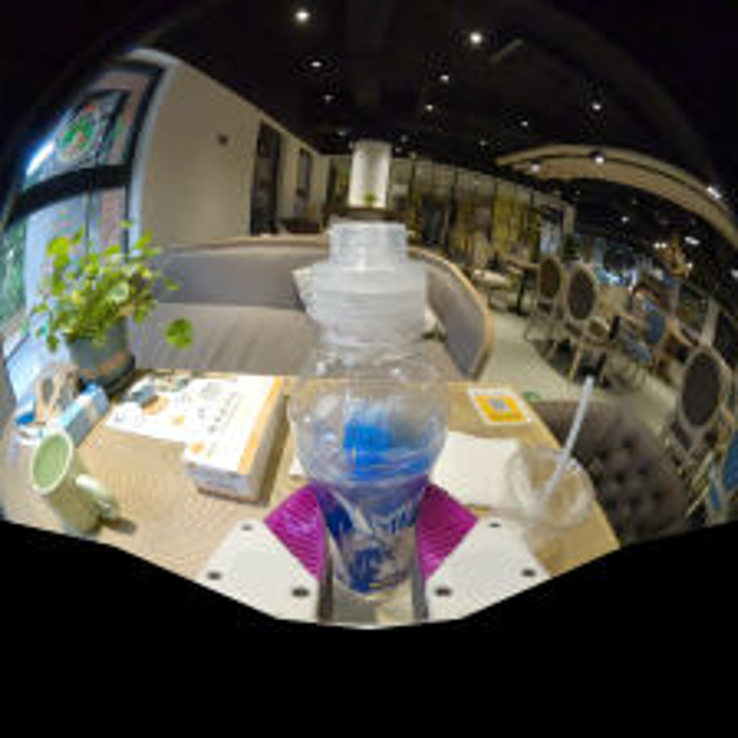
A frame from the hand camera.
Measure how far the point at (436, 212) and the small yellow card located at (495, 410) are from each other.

About 20.2 ft

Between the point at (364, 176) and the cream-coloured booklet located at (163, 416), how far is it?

About 16.9 ft

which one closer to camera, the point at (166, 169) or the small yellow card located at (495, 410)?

The small yellow card located at (495, 410)

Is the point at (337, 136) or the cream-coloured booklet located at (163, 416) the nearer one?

The cream-coloured booklet located at (163, 416)

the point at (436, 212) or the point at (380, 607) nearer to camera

The point at (380, 607)

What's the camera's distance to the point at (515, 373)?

About 7.0 ft

